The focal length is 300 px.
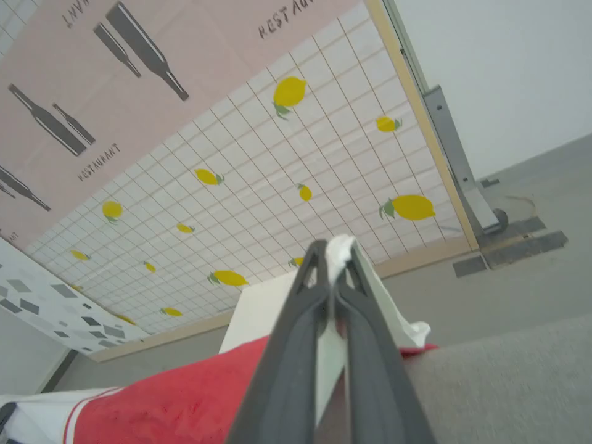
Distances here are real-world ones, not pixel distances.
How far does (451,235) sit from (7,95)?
1.062 m

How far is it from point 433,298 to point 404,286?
3.49 inches

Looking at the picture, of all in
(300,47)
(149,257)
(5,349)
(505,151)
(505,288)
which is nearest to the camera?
(300,47)

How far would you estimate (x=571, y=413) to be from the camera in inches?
7.42

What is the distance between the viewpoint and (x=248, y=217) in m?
0.802

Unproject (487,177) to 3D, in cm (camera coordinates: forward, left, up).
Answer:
(80.8, -53.6, 12.5)

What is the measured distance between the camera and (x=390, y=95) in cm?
54.9

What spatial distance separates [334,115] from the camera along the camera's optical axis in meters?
0.592

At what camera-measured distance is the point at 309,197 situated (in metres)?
0.726

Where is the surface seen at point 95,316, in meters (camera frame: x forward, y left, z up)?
(1.261, 0.794, -0.373)

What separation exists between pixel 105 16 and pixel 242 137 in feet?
1.024

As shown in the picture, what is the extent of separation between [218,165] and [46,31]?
397 millimetres

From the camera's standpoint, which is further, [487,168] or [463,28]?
[487,168]

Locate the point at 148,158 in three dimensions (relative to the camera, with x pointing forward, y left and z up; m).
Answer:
(0.736, 0.341, 0.149)

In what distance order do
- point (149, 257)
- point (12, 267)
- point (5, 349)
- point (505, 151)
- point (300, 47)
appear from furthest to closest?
point (5, 349), point (12, 267), point (149, 257), point (505, 151), point (300, 47)

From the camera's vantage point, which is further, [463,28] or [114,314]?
[114,314]

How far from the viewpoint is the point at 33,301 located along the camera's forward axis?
1268mm

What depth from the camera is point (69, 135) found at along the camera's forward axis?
0.730m

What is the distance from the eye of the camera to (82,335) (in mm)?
1401

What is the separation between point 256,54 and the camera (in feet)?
1.808

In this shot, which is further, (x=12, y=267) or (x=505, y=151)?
(x=12, y=267)

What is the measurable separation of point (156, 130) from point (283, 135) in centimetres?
28.1

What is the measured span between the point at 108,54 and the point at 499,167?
0.946 metres
